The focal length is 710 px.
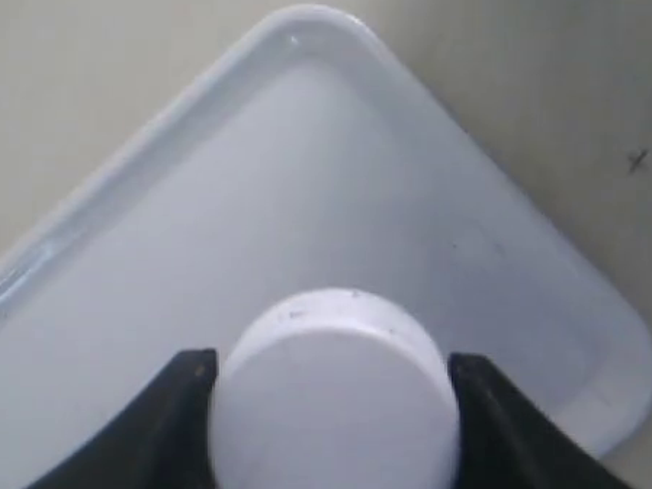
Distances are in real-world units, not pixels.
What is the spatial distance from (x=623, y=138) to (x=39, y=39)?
234mm

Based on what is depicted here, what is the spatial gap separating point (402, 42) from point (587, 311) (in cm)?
12.0

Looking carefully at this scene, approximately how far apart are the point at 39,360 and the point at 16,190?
7.1cm

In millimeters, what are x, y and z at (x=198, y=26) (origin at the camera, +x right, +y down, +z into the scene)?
(-51, -87, 284)

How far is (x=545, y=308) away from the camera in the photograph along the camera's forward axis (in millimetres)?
265

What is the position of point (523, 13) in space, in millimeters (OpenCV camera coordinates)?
(73, -86, 263)

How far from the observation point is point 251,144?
282 mm

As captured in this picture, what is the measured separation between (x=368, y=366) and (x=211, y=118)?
198 mm

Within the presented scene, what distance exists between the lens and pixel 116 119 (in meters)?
0.292

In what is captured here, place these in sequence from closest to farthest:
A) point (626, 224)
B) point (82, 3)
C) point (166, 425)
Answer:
point (166, 425)
point (626, 224)
point (82, 3)

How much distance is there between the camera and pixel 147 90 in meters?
0.289

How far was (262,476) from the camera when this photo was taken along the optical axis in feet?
0.264

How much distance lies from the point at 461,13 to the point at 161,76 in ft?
0.395

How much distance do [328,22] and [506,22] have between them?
0.067 m

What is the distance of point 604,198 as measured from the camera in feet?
0.855

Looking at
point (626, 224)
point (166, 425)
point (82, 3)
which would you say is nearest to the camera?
point (166, 425)

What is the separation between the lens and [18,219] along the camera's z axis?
301 mm

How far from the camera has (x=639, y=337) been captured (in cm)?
25.6

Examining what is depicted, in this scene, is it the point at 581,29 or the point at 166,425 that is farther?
the point at 581,29

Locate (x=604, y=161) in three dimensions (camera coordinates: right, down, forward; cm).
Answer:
(10.1, -3.0, 26.0)

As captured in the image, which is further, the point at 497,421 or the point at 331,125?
the point at 331,125

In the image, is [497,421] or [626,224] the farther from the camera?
[626,224]

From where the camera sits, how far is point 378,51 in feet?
0.871
